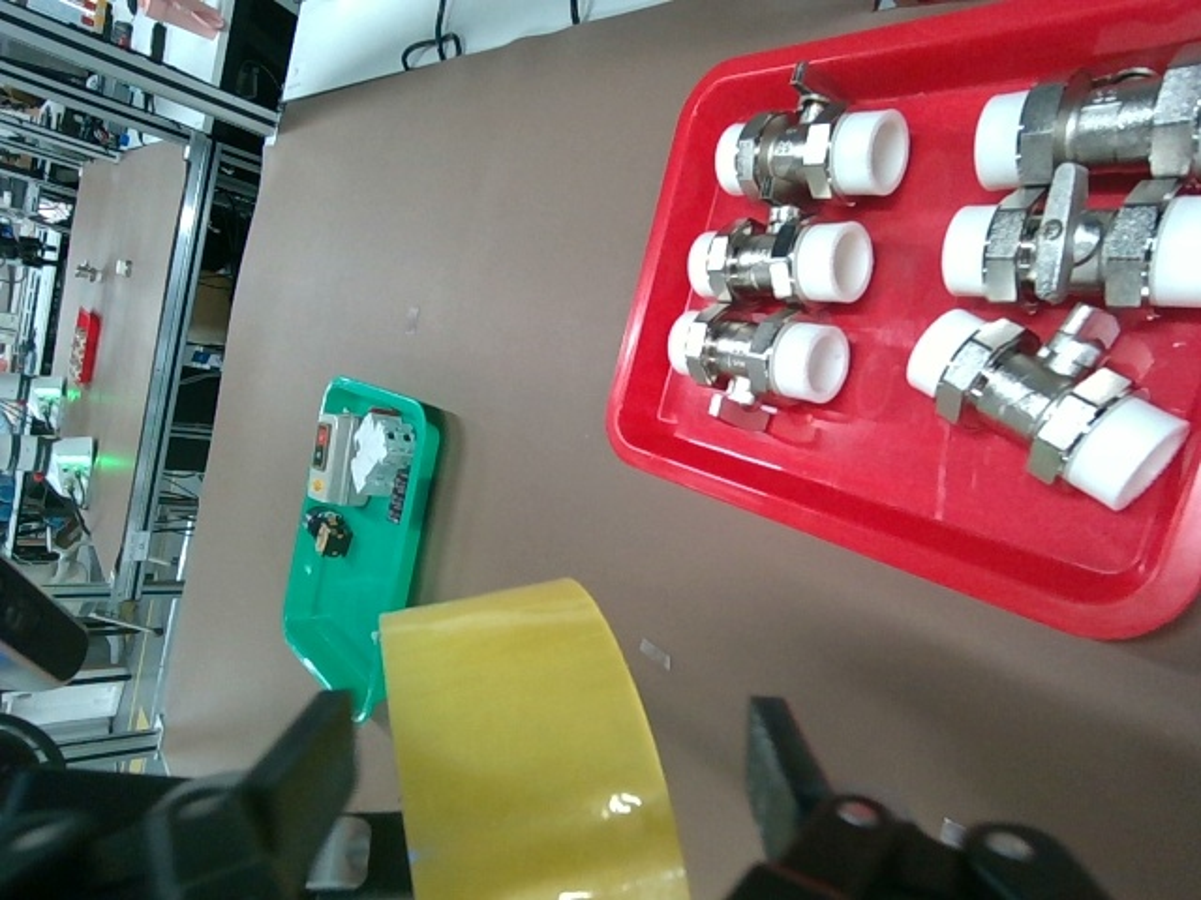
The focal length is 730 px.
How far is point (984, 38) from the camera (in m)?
0.339
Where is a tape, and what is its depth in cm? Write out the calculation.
Position in the image: (533, 750)
Edge pixels: (398, 769), (651, 736)
Size in the image = √((651 − 398)² + (769 − 736)²) = 255 px
True size ≈ 5.3 cm
Depth = focal length × true size / size in the image = 730 × 5.3 / 255 = 15.2 cm
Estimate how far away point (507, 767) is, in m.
0.150
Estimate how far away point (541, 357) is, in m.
0.609
